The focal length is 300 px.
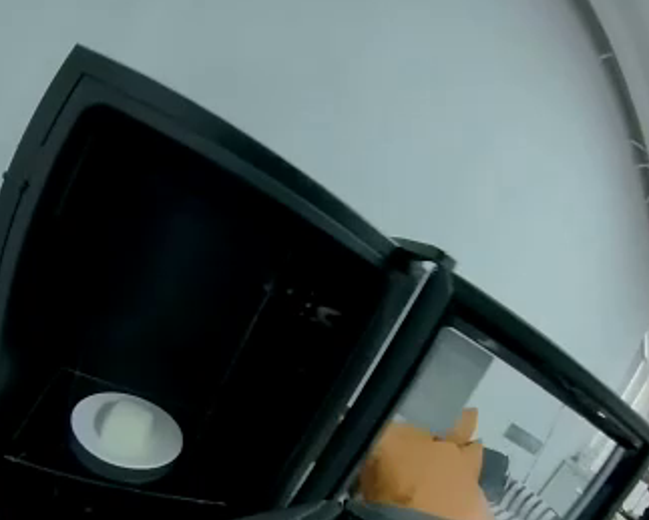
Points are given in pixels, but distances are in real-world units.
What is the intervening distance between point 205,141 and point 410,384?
27.9 cm

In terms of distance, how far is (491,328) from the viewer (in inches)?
10.61

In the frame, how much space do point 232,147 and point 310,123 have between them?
1.596ft

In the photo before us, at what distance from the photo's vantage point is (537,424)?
0.857 feet

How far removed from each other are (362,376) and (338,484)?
0.385 ft

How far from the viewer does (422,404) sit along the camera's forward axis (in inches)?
11.18

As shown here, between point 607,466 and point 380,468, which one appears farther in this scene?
point 380,468

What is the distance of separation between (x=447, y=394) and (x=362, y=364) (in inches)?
3.92

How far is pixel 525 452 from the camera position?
0.259 meters

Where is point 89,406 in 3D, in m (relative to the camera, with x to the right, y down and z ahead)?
(-0.307, 0.166, 0.302)

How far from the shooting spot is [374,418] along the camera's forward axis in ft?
0.830

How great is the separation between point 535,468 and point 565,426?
6.4cm

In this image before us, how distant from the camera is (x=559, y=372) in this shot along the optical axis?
9.78 inches

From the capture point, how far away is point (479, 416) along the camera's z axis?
27.5 cm

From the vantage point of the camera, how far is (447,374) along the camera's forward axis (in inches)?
11.22

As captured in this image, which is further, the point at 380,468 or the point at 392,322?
the point at 380,468

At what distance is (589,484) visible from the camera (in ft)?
0.757

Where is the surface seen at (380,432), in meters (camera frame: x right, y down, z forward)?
(0.055, 0.166, 0.257)

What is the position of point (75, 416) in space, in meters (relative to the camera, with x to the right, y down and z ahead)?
(-0.312, 0.169, 0.278)

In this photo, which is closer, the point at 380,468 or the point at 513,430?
the point at 513,430

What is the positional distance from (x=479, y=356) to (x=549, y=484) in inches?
8.01
